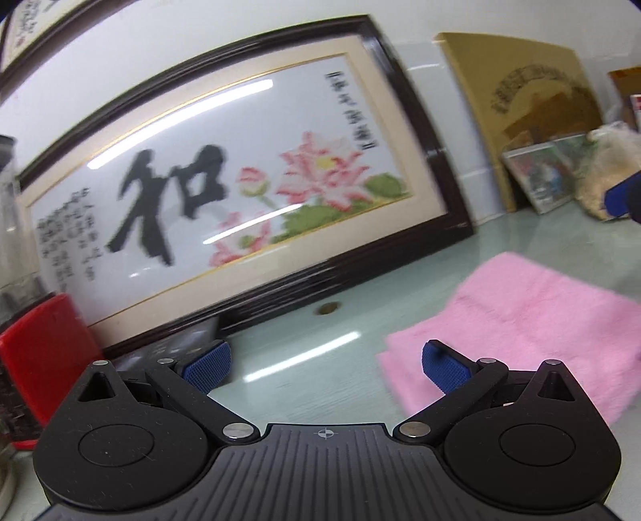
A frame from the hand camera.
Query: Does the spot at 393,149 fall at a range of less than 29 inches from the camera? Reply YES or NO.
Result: YES
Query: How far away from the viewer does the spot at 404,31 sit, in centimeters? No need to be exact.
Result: Somewhere near 44 centimeters.
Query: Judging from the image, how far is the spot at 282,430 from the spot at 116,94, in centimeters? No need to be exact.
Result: About 60 centimeters, straight-line.
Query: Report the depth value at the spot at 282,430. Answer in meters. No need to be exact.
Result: That's 0.06 meters.
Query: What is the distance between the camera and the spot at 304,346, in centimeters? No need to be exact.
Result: It's roughly 32 centimeters from the lens.
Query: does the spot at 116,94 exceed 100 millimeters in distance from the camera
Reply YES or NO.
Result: YES
